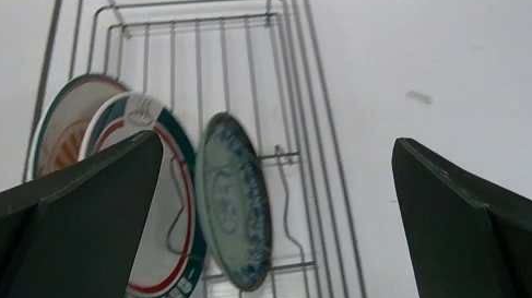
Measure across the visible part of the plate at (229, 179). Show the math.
Actual size ~ 14.4 cm
Edge pixels: (215, 116), (250, 291)
Size in pixels = sqrt((250 - 215)**2 + (291 - 116)**2) = 178 px
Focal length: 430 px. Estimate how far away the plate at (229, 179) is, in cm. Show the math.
Distance from the camera = focal length * actual size / size in pixels = 430 * 14.4 / 178 = 34.8 cm
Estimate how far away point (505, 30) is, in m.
0.572
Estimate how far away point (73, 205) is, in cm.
9.2
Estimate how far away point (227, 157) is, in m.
0.382
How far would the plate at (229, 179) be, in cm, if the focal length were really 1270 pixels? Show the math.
Distance from the camera = focal length * actual size / size in pixels = 1270 * 14.4 / 178 = 102.7 cm
